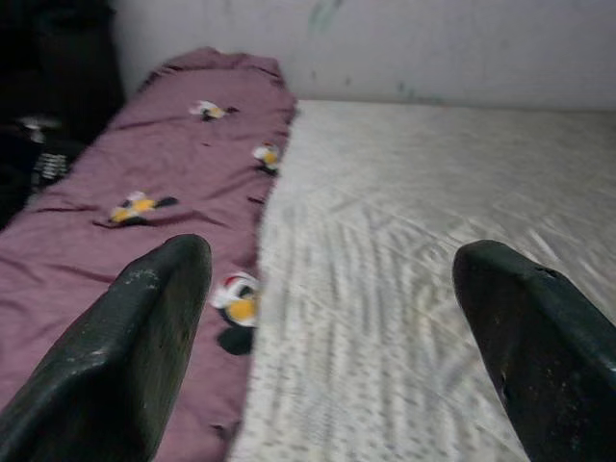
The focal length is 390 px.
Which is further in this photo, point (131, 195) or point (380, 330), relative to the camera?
point (131, 195)

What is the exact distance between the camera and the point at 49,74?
0.997 metres

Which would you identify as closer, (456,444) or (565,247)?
(456,444)

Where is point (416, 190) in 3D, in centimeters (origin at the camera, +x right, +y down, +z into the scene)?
(23.2, -8.7, 86.0)

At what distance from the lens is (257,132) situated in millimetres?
1005

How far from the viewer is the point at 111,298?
6.7cm

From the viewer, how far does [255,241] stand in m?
0.668

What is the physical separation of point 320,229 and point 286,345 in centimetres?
26.5

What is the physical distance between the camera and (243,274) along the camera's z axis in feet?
1.926

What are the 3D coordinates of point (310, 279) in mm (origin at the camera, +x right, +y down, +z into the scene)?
(0, 79, 622)

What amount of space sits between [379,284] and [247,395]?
26.4 cm

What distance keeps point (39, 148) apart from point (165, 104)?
37.6cm

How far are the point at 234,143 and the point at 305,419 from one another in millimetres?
668

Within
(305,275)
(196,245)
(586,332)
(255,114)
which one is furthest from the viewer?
(255,114)

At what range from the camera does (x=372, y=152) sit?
1.010m

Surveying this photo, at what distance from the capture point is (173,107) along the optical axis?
107.6 centimetres

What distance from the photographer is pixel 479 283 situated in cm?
8.9

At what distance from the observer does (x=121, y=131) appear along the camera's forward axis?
100.4cm

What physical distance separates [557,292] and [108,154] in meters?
1.005

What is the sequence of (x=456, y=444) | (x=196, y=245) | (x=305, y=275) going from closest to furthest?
(x=196, y=245), (x=456, y=444), (x=305, y=275)

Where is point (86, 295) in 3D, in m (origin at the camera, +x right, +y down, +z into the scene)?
(-0.316, 0.092, 0.554)

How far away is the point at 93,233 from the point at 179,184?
19.3 centimetres

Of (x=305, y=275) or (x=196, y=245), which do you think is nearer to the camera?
(x=196, y=245)
